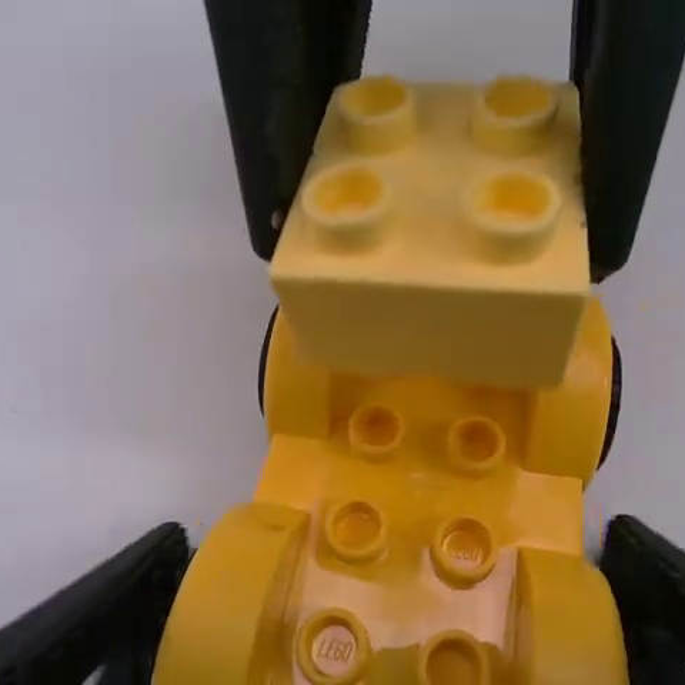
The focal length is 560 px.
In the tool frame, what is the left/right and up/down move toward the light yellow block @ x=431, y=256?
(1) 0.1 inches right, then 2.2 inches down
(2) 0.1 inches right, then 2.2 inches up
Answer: (2) 0.1 inches right, then 2.2 inches up
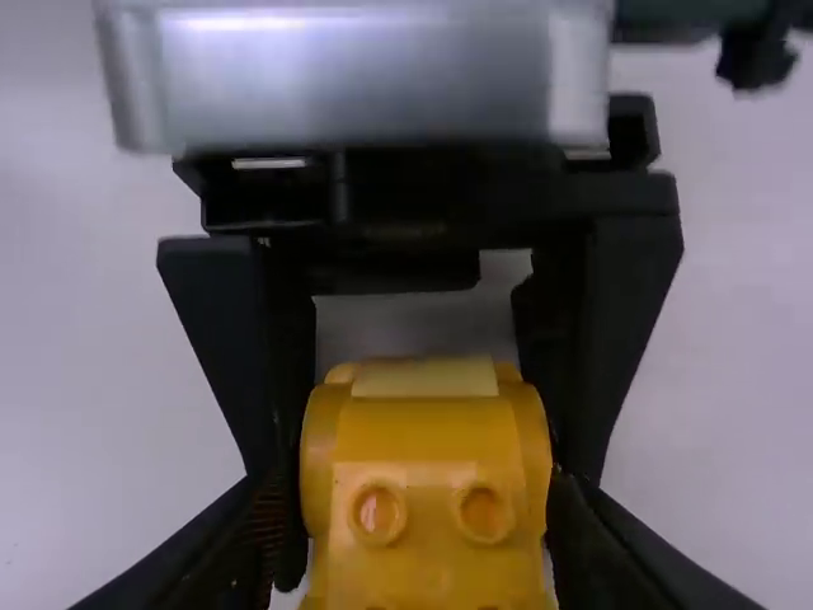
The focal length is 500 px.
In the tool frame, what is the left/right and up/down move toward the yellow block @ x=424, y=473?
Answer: 0.1 inches right, then 0.3 inches up.
